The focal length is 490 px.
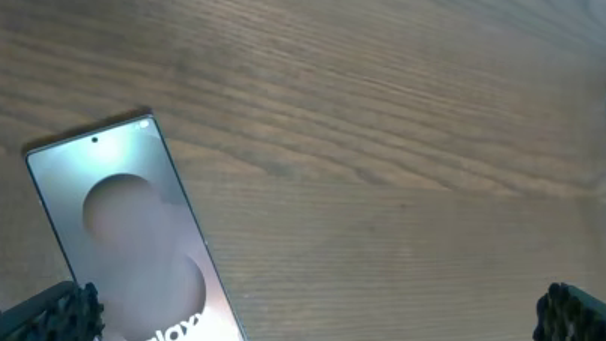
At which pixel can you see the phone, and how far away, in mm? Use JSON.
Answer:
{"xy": [128, 229], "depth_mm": 295}

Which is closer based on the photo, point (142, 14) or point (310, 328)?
point (142, 14)

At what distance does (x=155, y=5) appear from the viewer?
0.335 meters

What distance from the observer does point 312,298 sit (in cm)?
35.8

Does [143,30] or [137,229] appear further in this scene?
[143,30]

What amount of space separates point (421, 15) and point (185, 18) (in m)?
0.239

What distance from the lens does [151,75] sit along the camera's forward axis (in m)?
0.325

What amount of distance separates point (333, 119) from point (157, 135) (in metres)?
0.145

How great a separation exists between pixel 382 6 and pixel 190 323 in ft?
1.033

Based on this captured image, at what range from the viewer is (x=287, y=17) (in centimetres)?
38.8

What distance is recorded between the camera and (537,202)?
0.507 meters

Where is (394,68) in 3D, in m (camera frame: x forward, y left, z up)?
(0.437, -0.084, 0.093)

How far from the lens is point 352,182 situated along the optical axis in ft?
1.288

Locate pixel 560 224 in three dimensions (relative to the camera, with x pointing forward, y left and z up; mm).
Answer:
(520, -277, -58)

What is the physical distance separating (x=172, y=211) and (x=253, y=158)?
0.072 metres

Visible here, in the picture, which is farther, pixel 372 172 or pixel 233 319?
pixel 372 172

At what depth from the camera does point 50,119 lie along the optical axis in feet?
0.956

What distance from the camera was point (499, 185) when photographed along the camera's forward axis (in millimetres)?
482
